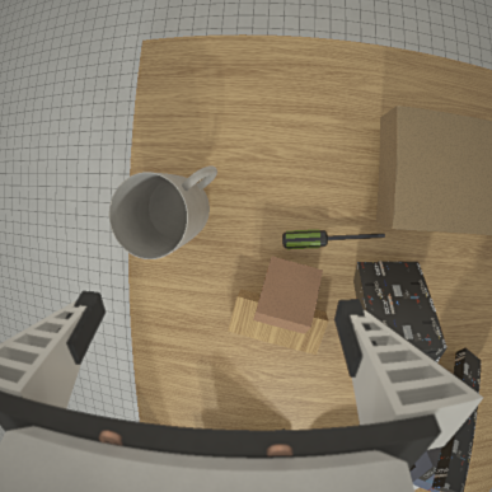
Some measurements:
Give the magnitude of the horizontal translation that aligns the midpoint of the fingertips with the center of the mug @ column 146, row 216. About 12.6 cm.
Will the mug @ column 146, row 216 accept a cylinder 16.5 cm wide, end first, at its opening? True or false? False.
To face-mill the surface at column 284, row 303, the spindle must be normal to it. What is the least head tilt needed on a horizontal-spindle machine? About 51°.
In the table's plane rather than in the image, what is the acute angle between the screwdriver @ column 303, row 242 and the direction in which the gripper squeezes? About 5°.
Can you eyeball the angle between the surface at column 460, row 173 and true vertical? About 90°.
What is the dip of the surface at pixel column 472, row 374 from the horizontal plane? About 52°.
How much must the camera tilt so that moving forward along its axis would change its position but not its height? About 77°.
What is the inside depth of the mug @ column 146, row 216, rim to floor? About 10.5 cm.
